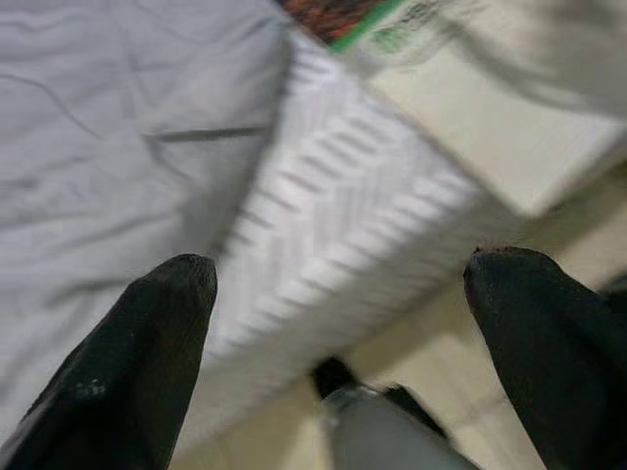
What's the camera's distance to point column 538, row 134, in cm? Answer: It's 25.3 cm away.
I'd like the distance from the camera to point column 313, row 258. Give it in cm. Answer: Depth: 25.7 cm.
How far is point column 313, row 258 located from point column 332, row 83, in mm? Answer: The distance is about 120 mm.
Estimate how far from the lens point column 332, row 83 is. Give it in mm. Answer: The camera is 270 mm from point column 332, row 83.
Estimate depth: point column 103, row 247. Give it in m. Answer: Its depth is about 0.206 m.
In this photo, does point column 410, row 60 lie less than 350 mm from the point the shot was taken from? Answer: yes
